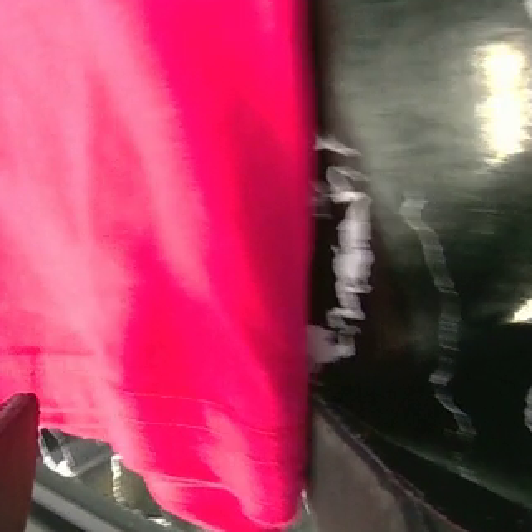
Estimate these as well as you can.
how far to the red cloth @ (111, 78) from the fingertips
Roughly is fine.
3 in
